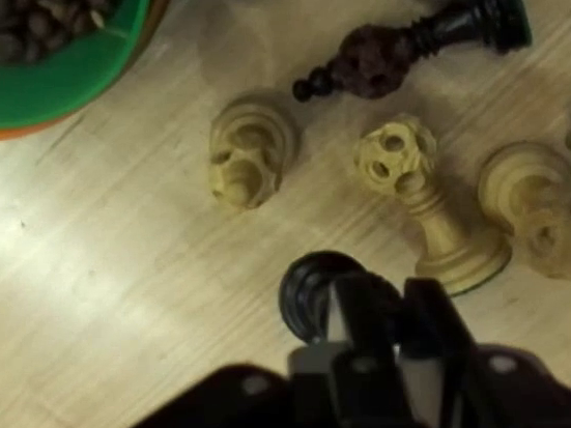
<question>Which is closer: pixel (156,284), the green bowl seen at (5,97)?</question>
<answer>the green bowl seen at (5,97)</answer>
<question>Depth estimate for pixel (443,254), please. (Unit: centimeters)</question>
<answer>23.3 cm</answer>
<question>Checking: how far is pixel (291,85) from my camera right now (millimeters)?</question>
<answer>234 mm</answer>
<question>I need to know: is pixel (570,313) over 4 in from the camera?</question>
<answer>yes</answer>
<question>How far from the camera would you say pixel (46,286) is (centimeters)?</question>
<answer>26.7 cm</answer>
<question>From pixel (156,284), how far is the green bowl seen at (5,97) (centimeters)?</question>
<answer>9.0 cm</answer>
